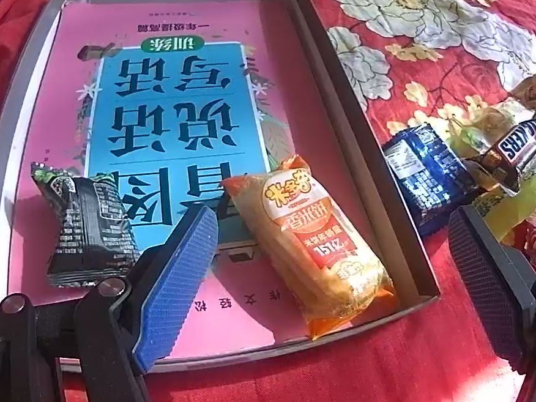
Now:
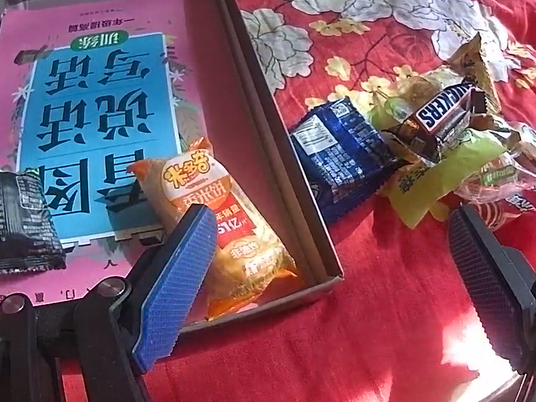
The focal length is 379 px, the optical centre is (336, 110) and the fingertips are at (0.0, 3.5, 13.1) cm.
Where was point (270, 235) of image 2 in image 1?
[370, 256]
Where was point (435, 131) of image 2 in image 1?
[516, 162]
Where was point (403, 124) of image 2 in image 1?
[486, 154]
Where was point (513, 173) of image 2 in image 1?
out of view
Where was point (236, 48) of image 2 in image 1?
[318, 66]
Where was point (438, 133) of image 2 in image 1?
[518, 165]
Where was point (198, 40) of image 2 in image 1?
[278, 54]
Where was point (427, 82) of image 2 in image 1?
[500, 114]
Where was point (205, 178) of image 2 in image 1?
[307, 198]
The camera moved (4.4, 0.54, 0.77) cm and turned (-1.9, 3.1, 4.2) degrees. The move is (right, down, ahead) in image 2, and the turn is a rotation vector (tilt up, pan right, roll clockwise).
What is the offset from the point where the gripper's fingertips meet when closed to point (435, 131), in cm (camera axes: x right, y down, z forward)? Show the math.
In image 1: (516, 162)
Lens distortion: too large to triangulate
Depth by eye ≈ 21.2 cm
Right of the camera ≈ 5.7 cm
Down from the camera ≈ 1.2 cm
From the fingertips = (right, down, depth) − fingertips = (5.7, 1.2, 21.2) − (0.0, 3.5, 13.1) = (5.7, -2.3, 8.1) cm
Between the fingers? no
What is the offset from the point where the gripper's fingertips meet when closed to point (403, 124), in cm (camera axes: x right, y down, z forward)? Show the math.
In image 1: (486, 154)
Lens distortion: too large to triangulate
Depth by eye ≈ 21.9 cm
Right of the camera = (x − centre x) × depth ÷ focal length = (403 − 336) × 21.9 ÷ 379 = 3.9 cm
Down from the camera = (y − centre y) × depth ÷ focal length = (124 − 110) × 21.9 ÷ 379 = 0.8 cm
From the fingertips = (right, down, depth) − fingertips = (3.9, 0.8, 21.9) − (0.0, 3.5, 13.1) = (3.9, -2.7, 8.8) cm
Between the fingers? no
